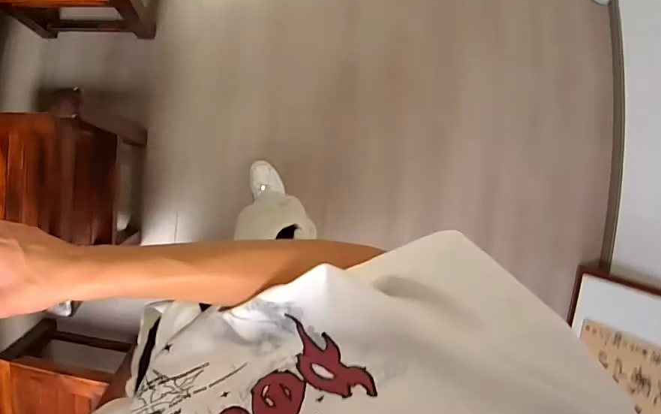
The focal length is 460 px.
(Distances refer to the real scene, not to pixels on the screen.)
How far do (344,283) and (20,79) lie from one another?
159.3 cm

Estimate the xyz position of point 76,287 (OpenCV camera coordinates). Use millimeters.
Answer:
(-204, 64, 330)

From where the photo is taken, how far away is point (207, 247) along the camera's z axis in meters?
0.357

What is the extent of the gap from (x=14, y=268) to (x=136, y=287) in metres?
0.110

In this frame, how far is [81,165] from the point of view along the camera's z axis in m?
1.019

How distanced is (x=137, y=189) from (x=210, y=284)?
127.6cm

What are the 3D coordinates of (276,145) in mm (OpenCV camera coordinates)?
(-182, -211, 1576)

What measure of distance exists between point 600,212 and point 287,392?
2118 mm

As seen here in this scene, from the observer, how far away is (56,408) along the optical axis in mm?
1086

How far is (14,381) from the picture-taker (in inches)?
41.20

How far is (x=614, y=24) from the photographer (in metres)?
2.021

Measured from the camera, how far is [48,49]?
4.490 ft

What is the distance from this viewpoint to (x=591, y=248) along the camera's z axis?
1.945m

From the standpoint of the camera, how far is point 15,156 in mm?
1012

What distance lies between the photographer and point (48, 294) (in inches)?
12.74

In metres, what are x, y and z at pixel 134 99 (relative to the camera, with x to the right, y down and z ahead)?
(-0.668, -0.386, 1.478)

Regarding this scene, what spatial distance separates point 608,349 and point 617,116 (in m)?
1.091
